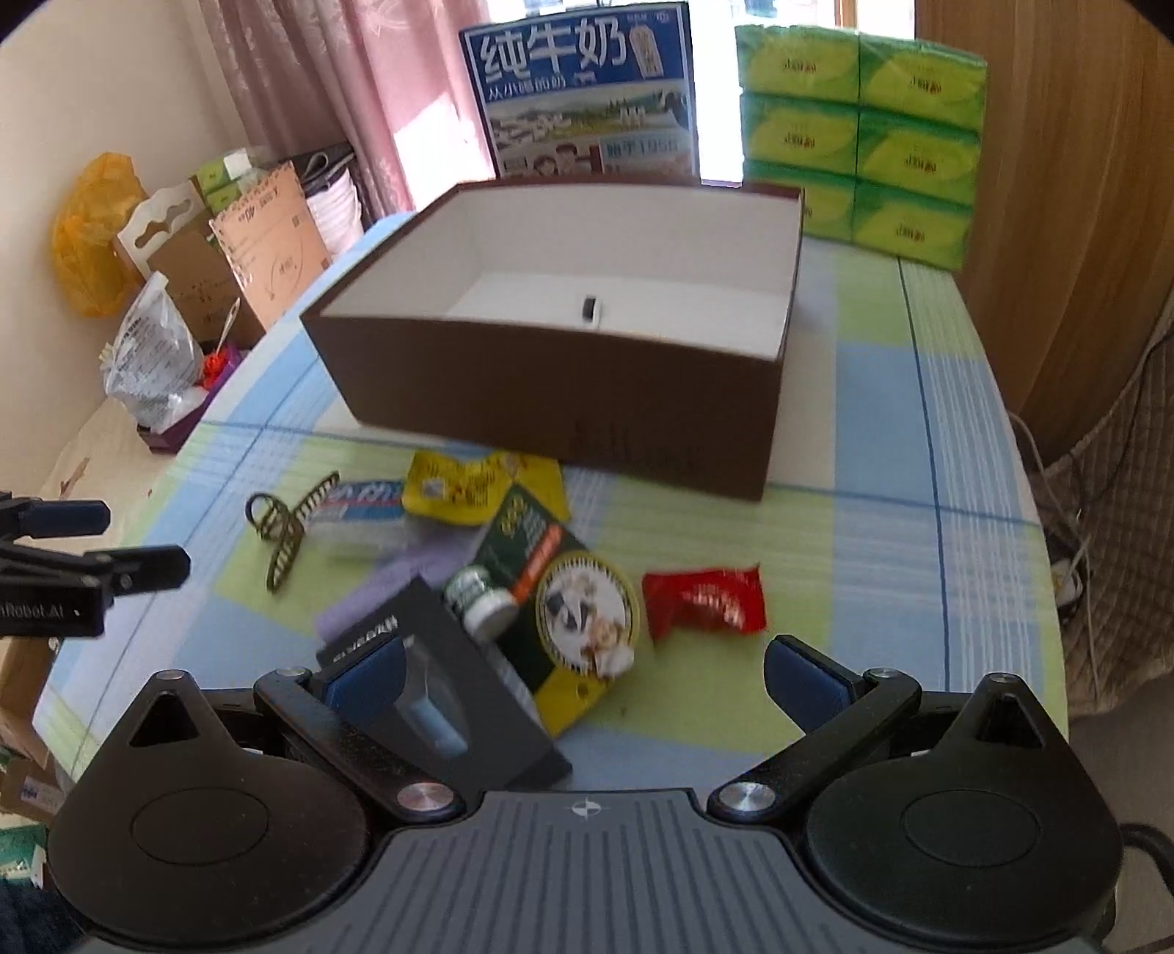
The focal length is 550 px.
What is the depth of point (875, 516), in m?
0.33
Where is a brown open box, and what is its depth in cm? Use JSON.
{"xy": [558, 390], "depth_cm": 33.1}
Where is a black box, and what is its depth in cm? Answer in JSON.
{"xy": [456, 698], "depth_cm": 25.0}
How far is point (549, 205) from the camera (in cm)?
48.2
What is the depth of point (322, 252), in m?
1.34
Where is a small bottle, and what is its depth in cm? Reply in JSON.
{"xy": [491, 610], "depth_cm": 27.8}
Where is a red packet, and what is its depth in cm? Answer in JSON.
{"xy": [705, 602], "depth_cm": 27.9}
